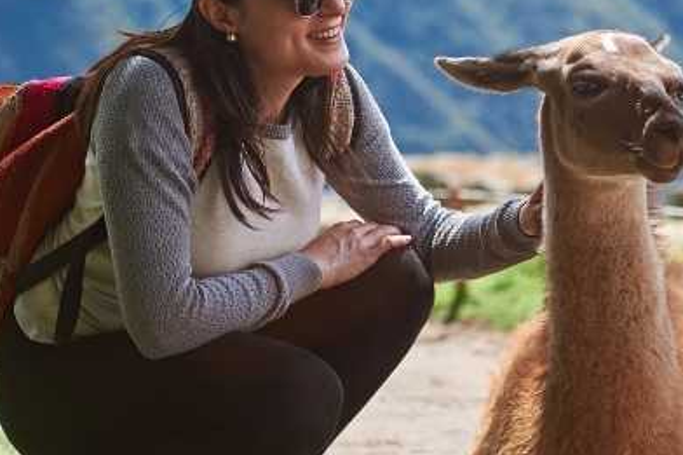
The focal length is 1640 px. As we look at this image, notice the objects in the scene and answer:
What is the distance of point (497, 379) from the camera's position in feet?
13.8

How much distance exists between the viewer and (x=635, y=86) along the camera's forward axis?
320 cm

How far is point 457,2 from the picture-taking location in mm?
64137

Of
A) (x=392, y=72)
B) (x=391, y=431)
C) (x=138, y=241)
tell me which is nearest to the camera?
(x=138, y=241)

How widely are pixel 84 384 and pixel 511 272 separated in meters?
6.70

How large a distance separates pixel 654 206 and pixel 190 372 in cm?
126

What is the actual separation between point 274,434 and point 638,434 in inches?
30.5

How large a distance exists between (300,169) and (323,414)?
499 millimetres

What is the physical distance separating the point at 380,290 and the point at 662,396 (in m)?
0.64

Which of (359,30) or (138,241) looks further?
(359,30)

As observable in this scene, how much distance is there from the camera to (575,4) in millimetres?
64465

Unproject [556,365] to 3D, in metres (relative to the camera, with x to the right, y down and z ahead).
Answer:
(0.46, 0.29, 3.49)

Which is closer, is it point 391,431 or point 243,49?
point 243,49

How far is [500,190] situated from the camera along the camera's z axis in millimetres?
12181

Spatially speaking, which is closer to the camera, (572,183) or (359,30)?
(572,183)

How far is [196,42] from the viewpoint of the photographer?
10.3 ft

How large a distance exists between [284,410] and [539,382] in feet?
2.68

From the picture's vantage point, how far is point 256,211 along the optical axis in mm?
3220

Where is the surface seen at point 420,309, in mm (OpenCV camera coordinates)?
(172, 177, 3552)

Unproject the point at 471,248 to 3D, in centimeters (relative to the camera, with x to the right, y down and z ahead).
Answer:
(29, 5, 361)

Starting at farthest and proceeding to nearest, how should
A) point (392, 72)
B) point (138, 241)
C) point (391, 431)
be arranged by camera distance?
point (392, 72), point (391, 431), point (138, 241)

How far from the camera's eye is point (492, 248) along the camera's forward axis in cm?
362

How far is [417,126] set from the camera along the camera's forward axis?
57.0 metres
